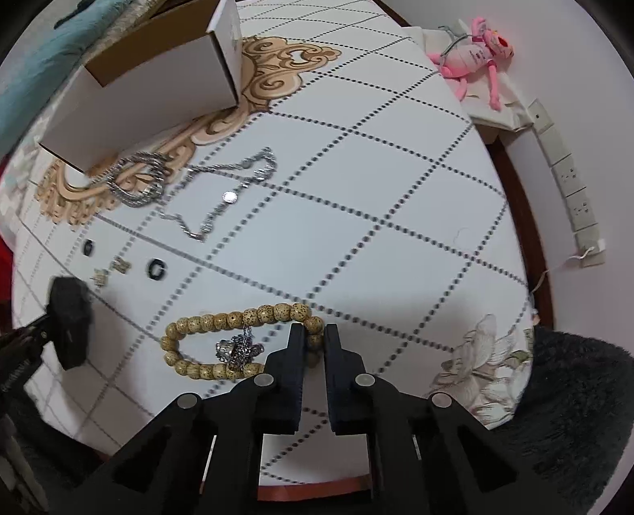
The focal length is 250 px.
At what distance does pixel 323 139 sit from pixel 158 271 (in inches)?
5.31

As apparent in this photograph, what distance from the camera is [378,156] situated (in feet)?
0.479

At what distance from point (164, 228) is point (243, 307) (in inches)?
3.00

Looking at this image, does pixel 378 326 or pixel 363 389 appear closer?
pixel 363 389

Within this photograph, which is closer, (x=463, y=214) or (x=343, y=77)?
(x=463, y=214)

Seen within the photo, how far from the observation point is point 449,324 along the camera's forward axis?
126 millimetres

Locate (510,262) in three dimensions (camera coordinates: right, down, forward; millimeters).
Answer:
(131, 2, 131)

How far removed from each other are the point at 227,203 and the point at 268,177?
2.9cm

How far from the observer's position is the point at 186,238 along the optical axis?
0.452 feet

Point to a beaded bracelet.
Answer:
(234,316)

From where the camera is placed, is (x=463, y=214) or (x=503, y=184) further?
(x=503, y=184)

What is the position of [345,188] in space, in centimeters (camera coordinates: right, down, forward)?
(1.7, -4.1, 14.2)

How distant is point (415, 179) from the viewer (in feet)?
0.468

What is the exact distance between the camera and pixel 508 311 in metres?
0.125

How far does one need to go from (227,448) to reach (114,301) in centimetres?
15.0

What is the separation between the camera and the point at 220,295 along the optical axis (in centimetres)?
13.1

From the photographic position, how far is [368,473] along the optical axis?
0.110m

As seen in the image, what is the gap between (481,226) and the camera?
0.447ft
